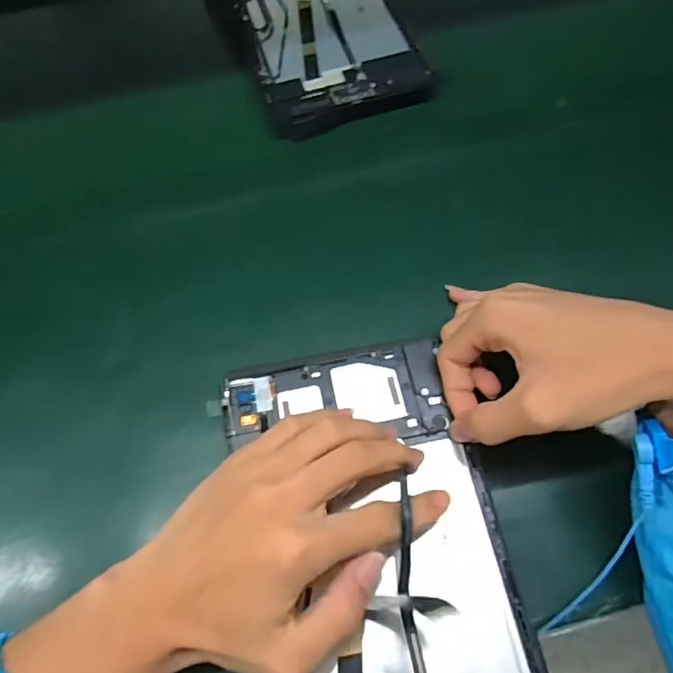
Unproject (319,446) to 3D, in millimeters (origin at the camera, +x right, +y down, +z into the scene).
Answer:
(-9, 57, 278)

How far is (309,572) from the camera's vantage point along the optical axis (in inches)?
9.96

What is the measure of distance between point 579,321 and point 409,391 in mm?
115

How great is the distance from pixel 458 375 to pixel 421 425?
0.039 metres

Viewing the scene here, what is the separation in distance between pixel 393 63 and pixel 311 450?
0.374m

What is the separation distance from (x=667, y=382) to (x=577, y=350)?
4.0 centimetres

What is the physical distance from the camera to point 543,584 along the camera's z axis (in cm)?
32.4

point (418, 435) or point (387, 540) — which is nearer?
point (387, 540)

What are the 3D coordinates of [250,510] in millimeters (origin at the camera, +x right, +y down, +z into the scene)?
(-42, 85, 263)

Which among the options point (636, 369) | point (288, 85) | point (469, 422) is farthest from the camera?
point (288, 85)

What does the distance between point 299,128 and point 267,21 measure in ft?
0.454

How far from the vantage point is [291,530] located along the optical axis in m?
0.251

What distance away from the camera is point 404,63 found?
47.4 centimetres

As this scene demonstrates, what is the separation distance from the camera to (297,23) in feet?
1.653

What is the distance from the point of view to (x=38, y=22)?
644 millimetres

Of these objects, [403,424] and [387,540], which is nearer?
[387,540]

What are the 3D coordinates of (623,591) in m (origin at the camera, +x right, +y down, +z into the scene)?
(0.166, 0.148, 0.322)

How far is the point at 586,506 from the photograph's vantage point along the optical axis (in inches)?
13.43

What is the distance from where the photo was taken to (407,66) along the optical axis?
1.550 feet

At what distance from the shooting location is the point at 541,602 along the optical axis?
31.8cm

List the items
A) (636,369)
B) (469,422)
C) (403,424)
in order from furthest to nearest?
1. (403,424)
2. (469,422)
3. (636,369)

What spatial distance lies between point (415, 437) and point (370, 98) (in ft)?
0.997

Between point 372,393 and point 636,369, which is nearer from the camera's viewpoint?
point 636,369
